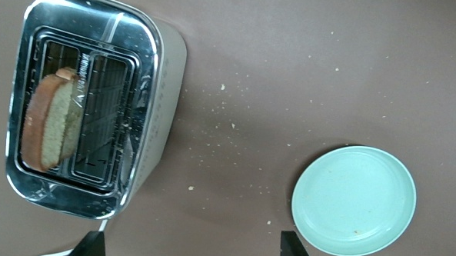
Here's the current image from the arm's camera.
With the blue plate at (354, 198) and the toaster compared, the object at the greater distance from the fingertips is the blue plate.
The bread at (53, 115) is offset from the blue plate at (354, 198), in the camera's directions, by 0.39 m to the left, 0.13 m up and 0.22 m back.
